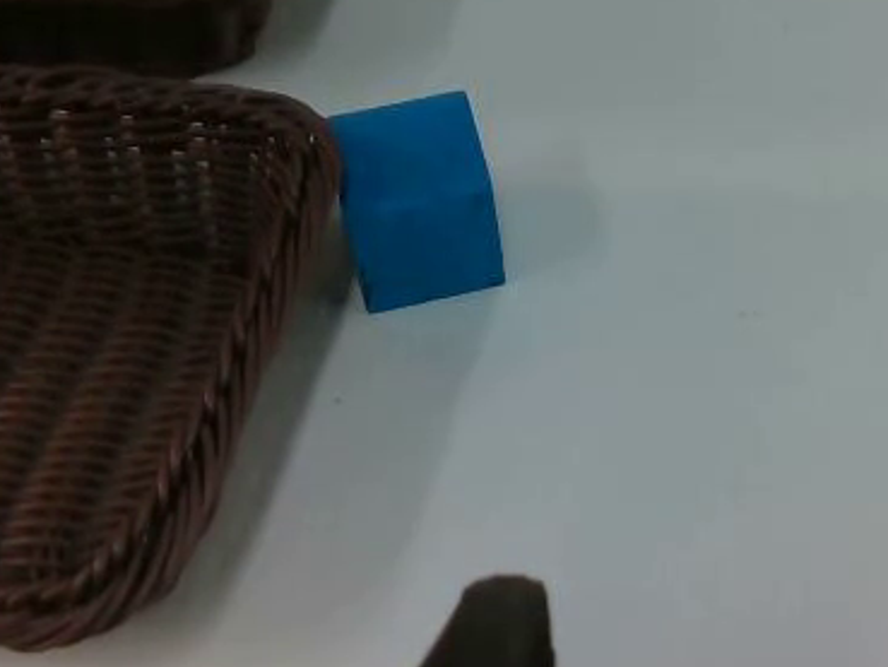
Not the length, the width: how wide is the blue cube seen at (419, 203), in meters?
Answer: 0.048
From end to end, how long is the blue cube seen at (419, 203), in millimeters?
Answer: 68
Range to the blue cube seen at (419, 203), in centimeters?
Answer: 46.9
